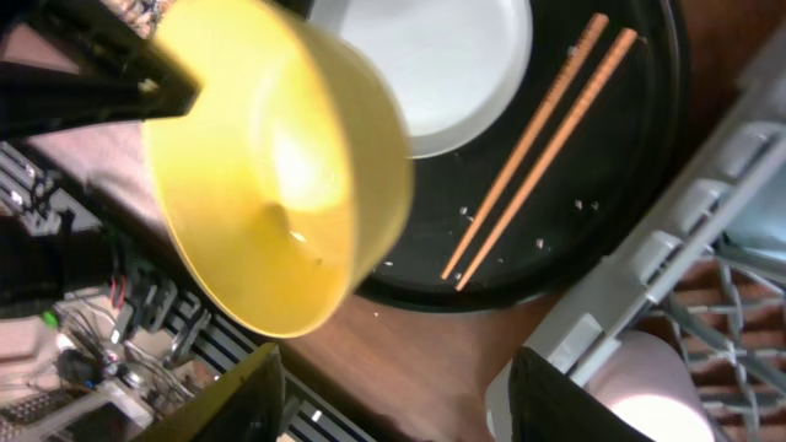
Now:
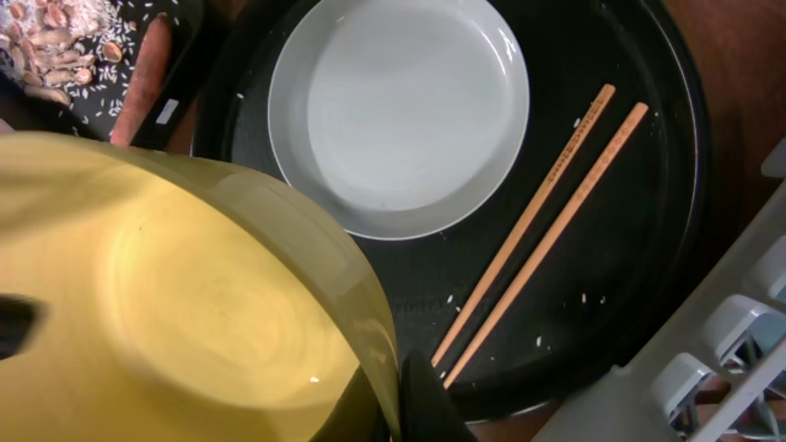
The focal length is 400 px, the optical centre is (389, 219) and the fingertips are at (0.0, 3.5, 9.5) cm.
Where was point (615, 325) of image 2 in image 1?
[605, 227]
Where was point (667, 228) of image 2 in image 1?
[652, 138]
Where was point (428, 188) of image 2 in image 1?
[443, 115]
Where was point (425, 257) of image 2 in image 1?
[441, 175]
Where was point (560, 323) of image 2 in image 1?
[558, 227]
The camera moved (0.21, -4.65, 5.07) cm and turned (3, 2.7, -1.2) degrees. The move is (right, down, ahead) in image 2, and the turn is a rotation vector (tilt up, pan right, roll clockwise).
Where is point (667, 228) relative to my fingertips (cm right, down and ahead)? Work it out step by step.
In image 1: (652, 138)
Lens distortion: small
With the camera's turn undone = (652, 138) rotated by (-3, -2.7, 1.2) degrees = (625, 167)
Disparity in y = 167 - 228 = -61 px
Pixels from centre = 167 - 219 = -52 px
Depth = (focal length * move down - pixels from centre * move ahead) / disparity = (400 * (-4.65) - (-52) * 5.07) / (-61) = (-1860 - (-263.64)) / (-61) = -1596.36 / (-61) = 26.2 cm
Right of the camera: about 18.4 cm
Down from the camera: about 0.6 cm
From the fingertips = (right, down, depth) - fingertips = (18.4, 0.6, 26.2) - (0.0, 3.5, 9.5) = (18.4, -2.9, 16.7) cm
Is that point where the fingertips would close? no
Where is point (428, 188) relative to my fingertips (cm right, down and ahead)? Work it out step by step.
In image 1: (443, 115)
Lens distortion: small
With the camera's turn undone = (443, 115) rotated by (-3, -2.7, 1.2) degrees = (425, 139)
Disparity in y = 139 - 188 = -49 px
Pixels from centre = 139 - 219 = -80 px
Depth = (focal length * move down - pixels from centre * move ahead) / disparity = (400 * (-4.65) - (-80) * 5.07) / (-49) = (-1860 - (-405.6)) / (-49) = -1454.4 / (-49) = 29.7 cm
Right of the camera = (x - centre x) * depth / focal length = (428 - 389) * 29.7 / 400 = 2.9 cm
Down from the camera = (y - centre y) * depth / focal length = (188 - 219) * 29.7 / 400 = -2.3 cm
From the fingertips = (right, down, depth) - fingertips = (2.9, -2.3, 29.7) - (0.0, 3.5, 9.5) = (2.9, -5.8, 20.2) cm
Is that point where the fingertips would close? no
